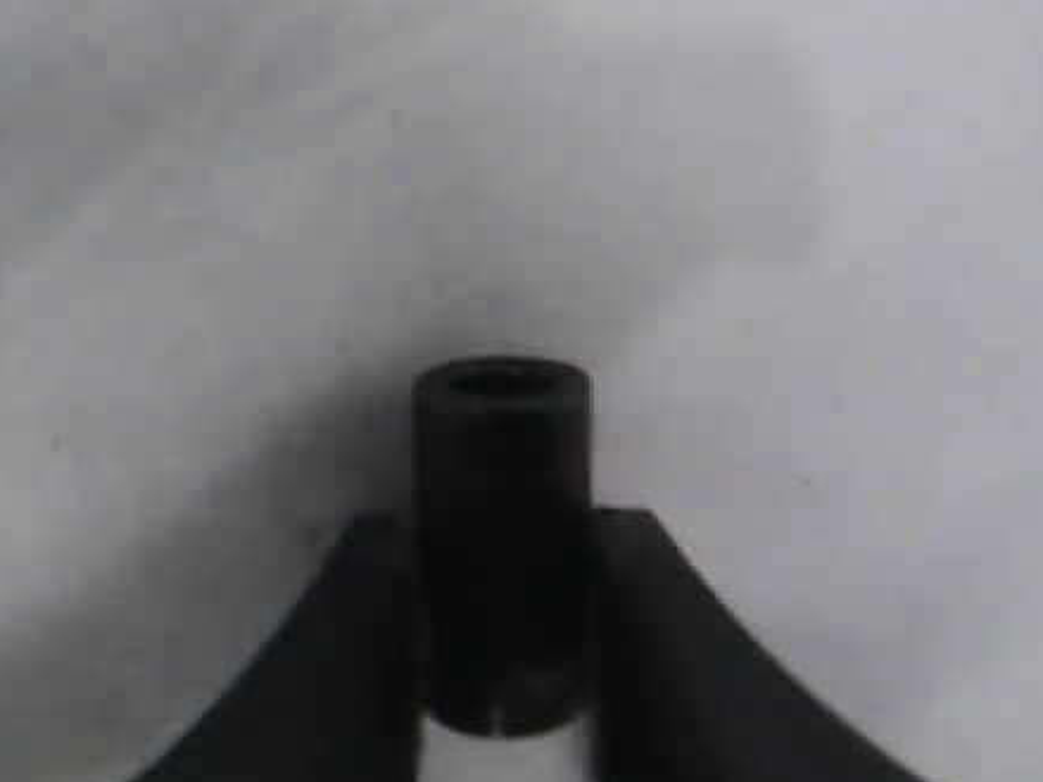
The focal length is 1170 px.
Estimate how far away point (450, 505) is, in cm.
10.7
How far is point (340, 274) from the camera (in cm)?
12.1
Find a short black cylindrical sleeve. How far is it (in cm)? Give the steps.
Pixel: (502, 452)
Endpoints: (499, 357), (506, 737)
Size in the image = sqrt((506 - 499)**2 + (737 - 357)**2) = 380 px
Physical size ~ 3.6 cm
Distance from the camera = focal length * physical size / size in the image = 1170 * 3.6 / 380 = 11.1 cm
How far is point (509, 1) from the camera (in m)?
0.126
